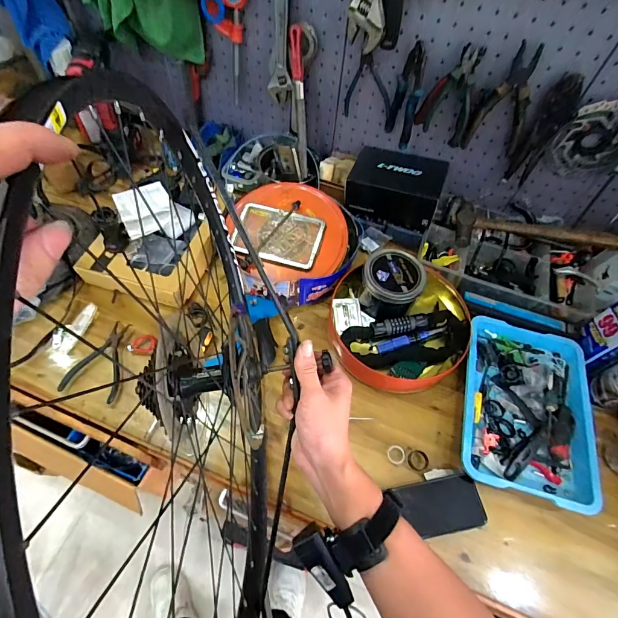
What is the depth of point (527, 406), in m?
0.65
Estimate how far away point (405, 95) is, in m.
0.72
